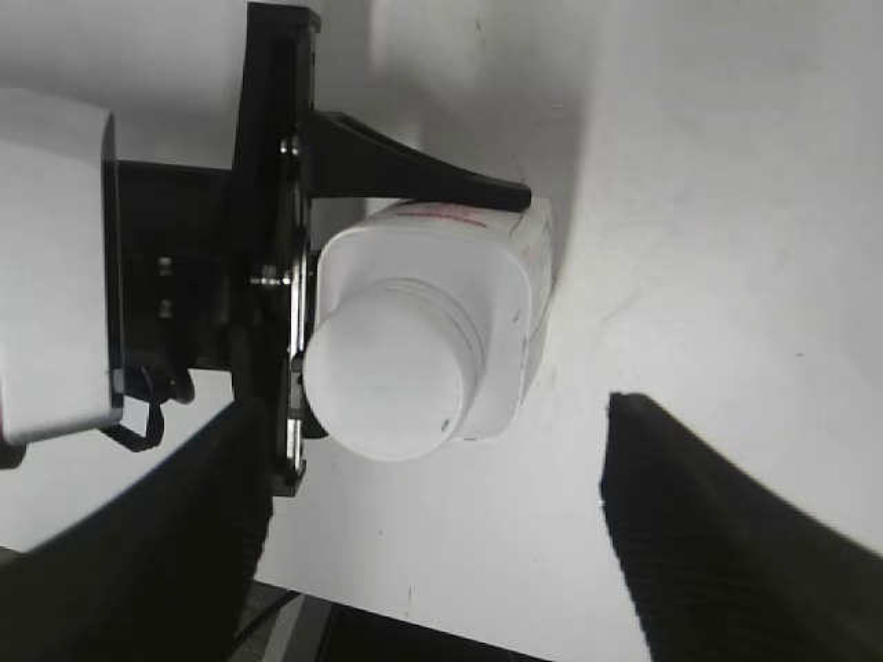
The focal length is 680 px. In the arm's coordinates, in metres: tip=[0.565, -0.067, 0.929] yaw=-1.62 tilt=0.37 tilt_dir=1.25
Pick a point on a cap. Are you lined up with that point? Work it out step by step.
Cap: pixel (391, 368)
Where the gripper would land: (515, 333)
Gap right in the image ≈ -0.022 m
Gap up in the image ≈ -0.001 m
Image right, in the arm's axes = (cos(yaw), sin(yaw)) = (cos(-1.62), sin(-1.62)) = (-0.049, -0.999)
Image up, in the arm's axes = (-sin(yaw), cos(yaw)) = (0.999, -0.049)
Move = gap right × image right + gap up × image up = -0.022 × (-0.049, -0.999) + (-0.001) × (0.999, -0.049) = (0.000, 0.022) m
New position = tip + move = (0.565, -0.067) + (0.000, 0.022) = (0.565, -0.045) m
Length of the move = √(0.000² + 0.022²) = 0.022 m
Lined up (within 0.02 m)? 0.022 ≥ 0.02, so no
